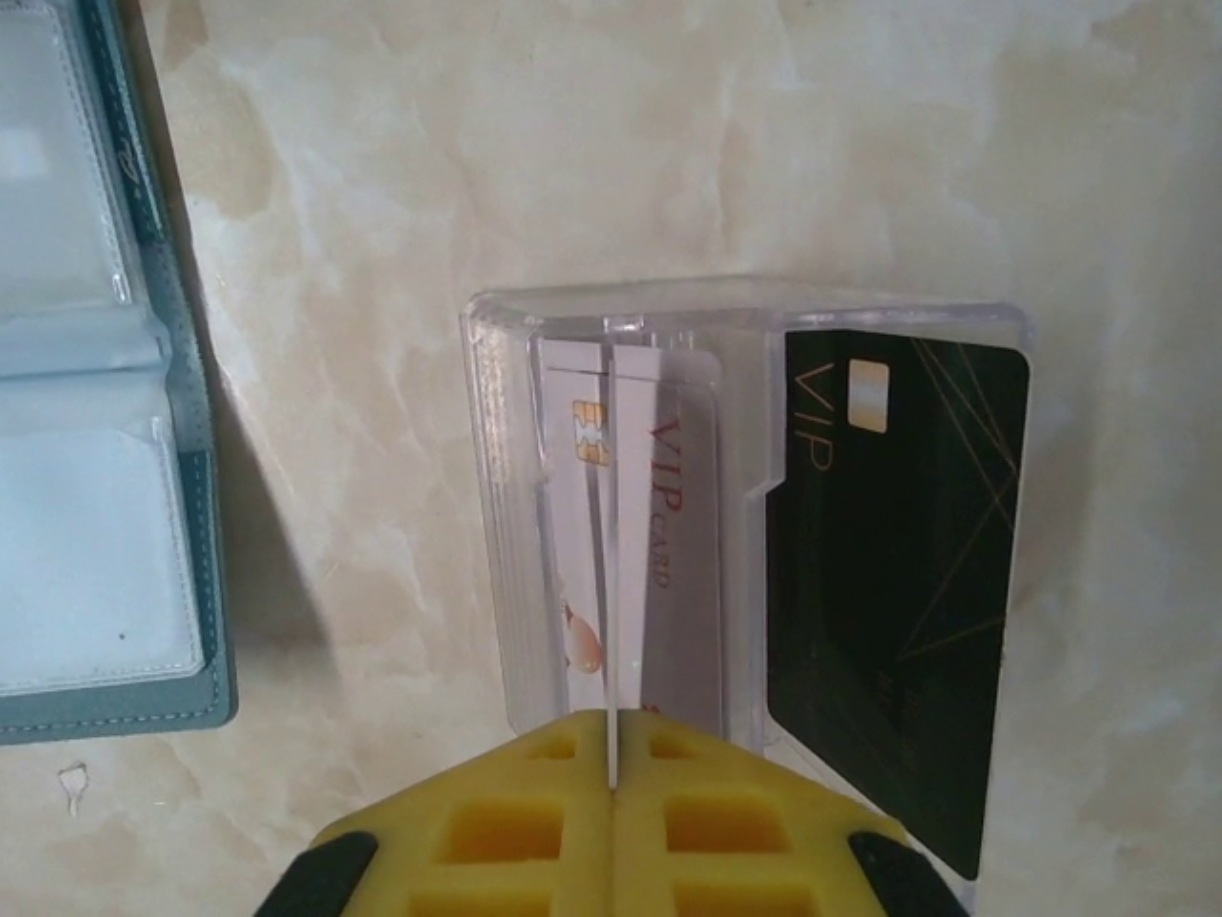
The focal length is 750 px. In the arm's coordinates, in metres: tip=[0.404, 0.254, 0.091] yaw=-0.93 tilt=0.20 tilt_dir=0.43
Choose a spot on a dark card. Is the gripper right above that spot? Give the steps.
Dark card: pixel (892, 507)
Where the gripper would land: (605, 619)
Gap right in the image ≈ 0.045 m
Gap up in the image ≈ 0.022 m
Image right, in the arm's axes = (cos(yaw), sin(yaw)) = (cos(-0.93), sin(-0.93)) = (0.598, -0.802)
Image up, in the arm's axes = (-sin(yaw), cos(yaw)) = (0.802, 0.598)
Move = gap right × image right + gap up × image up = 0.045 × (0.598, -0.802) + 0.022 × (0.802, 0.598) = (0.045, -0.023) m
Goal = tip + move = (0.404, 0.254) + (0.045, -0.023) = (0.449, 0.231) m
Distance to move = √(0.045² + (-0.023)²) = 0.051 m
Lined up (within 0.02 m)? 0.051 ≥ 0.02, so no
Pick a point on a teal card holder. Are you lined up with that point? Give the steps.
Teal card holder: pixel (117, 648)
Where the gripper would land: (605, 619)
Gap right in the image ≈ -0.100 m
Gap up in the image ≈ -0.017 m
Image right, in the arm's axes = (cos(yaw), sin(yaw)) = (cos(-0.93), sin(-0.93)) = (0.598, -0.802)
Image up, in the arm's axes = (-sin(yaw), cos(yaw)) = (0.802, 0.598)
Move = gap right × image right + gap up × image up = -0.100 × (0.598, -0.802) + (-0.017) × (0.802, 0.598) = (-0.073, 0.070) m
Goal = tip + move = (0.404, 0.254) + (-0.073, 0.070) = (0.331, 0.324) m
Distance to move = √((-0.073)² + 0.070²) = 0.101 m
Lined up (within 0.02 m)? 0.101 ≥ 0.02, so no
